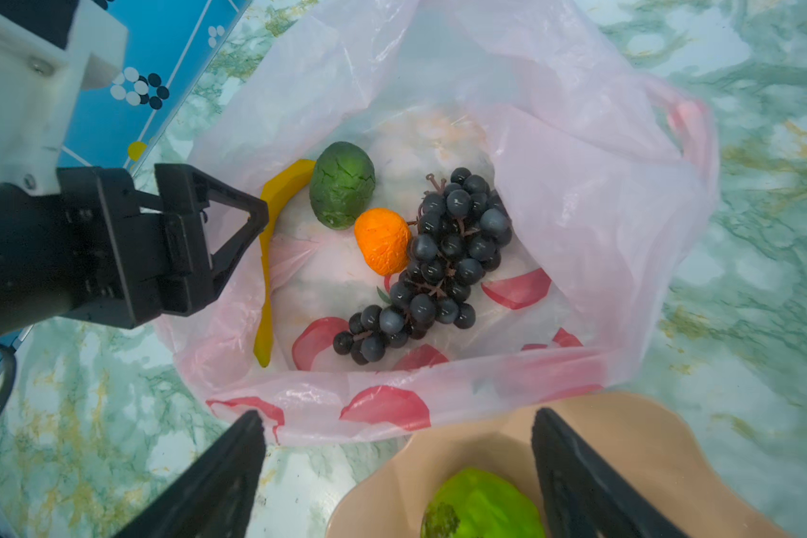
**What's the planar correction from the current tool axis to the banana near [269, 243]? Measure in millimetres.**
Left: 121 mm, down: 52 mm

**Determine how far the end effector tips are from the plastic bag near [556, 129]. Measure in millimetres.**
Around 175 mm

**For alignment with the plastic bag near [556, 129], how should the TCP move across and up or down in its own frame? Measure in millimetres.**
Right: 96 mm, up: 61 mm

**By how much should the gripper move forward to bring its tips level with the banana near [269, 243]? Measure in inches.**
Around 8.7 in

